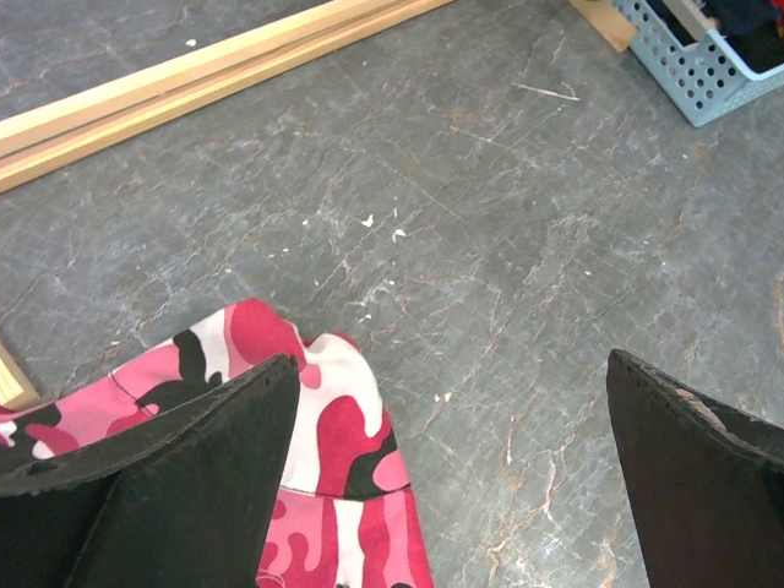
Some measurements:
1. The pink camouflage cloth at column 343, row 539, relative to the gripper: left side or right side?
Left, that's it.
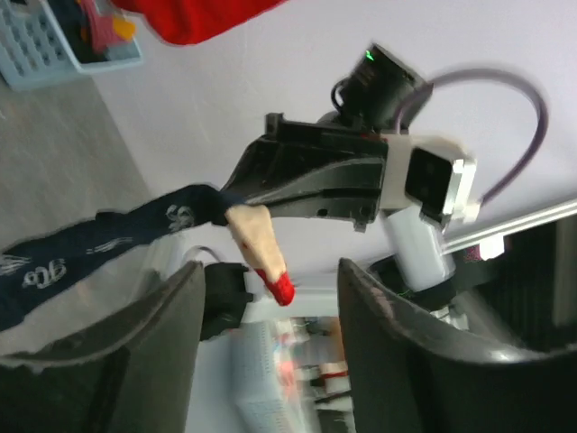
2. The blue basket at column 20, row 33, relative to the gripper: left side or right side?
Left, that's it.
